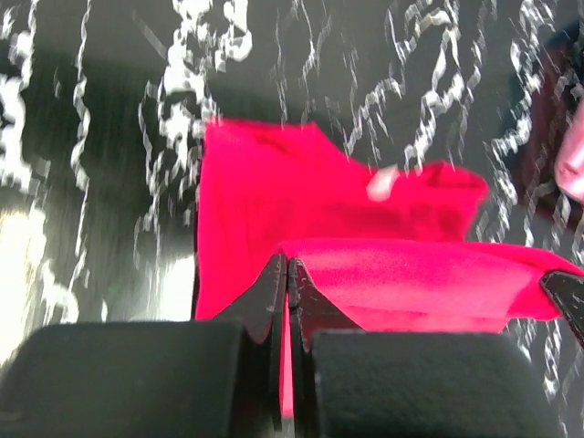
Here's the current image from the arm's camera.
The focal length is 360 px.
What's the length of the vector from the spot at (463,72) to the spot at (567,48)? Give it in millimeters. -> Roughly 163 millimeters
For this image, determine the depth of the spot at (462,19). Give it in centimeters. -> Roughly 33.9 centimeters
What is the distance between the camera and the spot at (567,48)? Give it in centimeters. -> Roughly 40.1 centimeters
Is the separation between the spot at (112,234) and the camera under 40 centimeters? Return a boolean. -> True
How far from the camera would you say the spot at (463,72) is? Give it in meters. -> Roughly 0.346 meters
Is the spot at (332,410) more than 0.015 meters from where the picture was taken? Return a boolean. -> True
